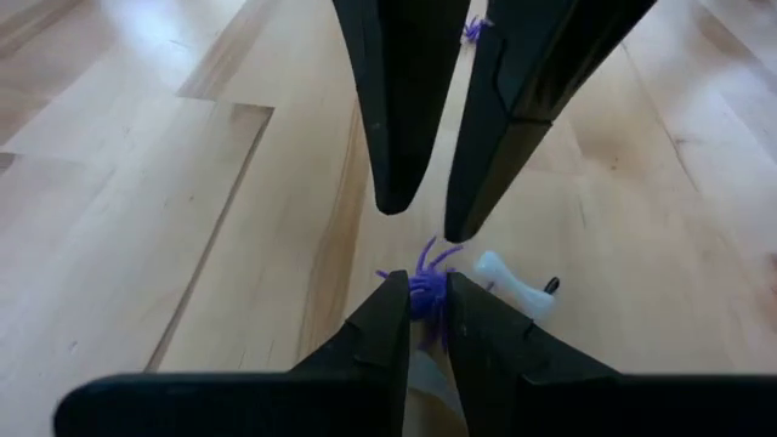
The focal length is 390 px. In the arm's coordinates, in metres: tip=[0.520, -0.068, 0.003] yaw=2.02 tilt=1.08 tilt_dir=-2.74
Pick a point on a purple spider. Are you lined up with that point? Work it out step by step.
Purple spider: at (424, 282)
Where the gripper would land, going straight down: (426, 296)
Error right in the picture: about 0.000 m
Error up in the picture: about 0.005 m
Picture right, in the arm's axes = (cos(yaw), sin(yaw)) = (cos(2.02), sin(2.02)) = (-0.434, 0.901)
Picture up, in the arm's axes = (-sin(yaw), cos(yaw)) = (-0.901, -0.434)
Move = error right * picture right + error up * picture up = 0.000 * (-0.434, 0.901) + 0.005 * (-0.901, -0.434) = (-0.005, -0.002) m
Target = tip + move = (0.520, -0.068) + (-0.005, -0.002) = (0.515, -0.070) m
Distance to move = sqrt((-0.005)^2 + (-0.002)^2) = 0.005 m
Lined up (within 0.02 m)? 0.005 < 0.02, so yes
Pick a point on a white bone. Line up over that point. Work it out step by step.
White bone: at (516, 289)
Where the gripper would land, going straight down: (426, 296)
Error right in the picture: about 0.028 m
Error up in the picture: about 0.004 m
Picture right, in the arm's axes = (cos(yaw), sin(yaw)) = (cos(2.02), sin(2.02)) = (-0.434, 0.901)
Picture up, in the arm's axes = (-sin(yaw), cos(yaw)) = (-0.901, -0.434)
Move = error right * picture right + error up * picture up = 0.028 * (-0.434, 0.901) + 0.004 * (-0.901, -0.434) = (-0.016, 0.023) m
Target = tip + move = (0.520, -0.068) + (-0.016, 0.023) = (0.504, -0.045) m
Distance to move = sqrt((-0.016)^2 + 0.023^2) = 0.028 m
Lined up before the move (within 0.02 m)? 0.028 >= 0.02, so no
